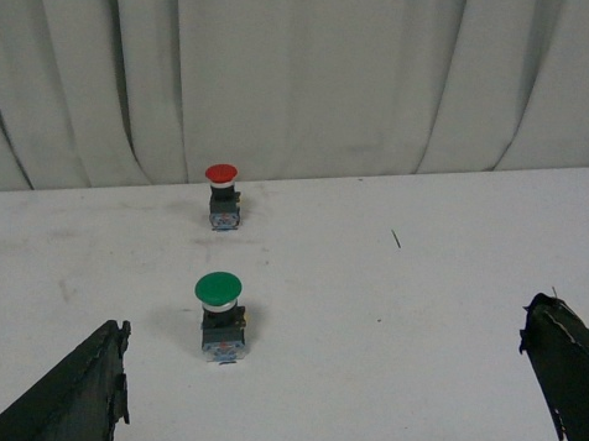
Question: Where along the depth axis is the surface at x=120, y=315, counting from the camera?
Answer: That's 18.9 in.

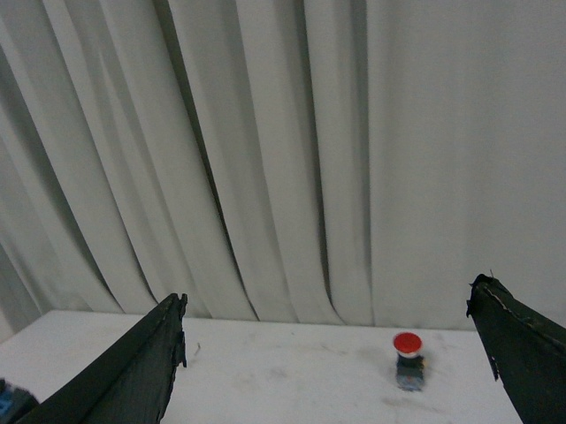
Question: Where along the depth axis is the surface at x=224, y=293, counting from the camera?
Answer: That's 27.2 in.

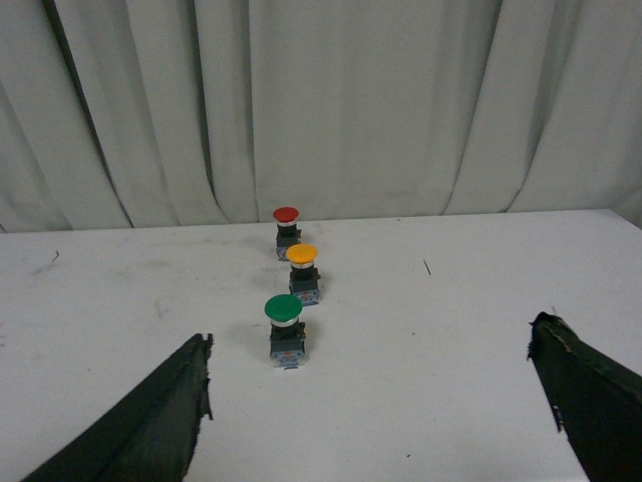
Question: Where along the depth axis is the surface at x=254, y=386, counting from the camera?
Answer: That's 16.2 in.

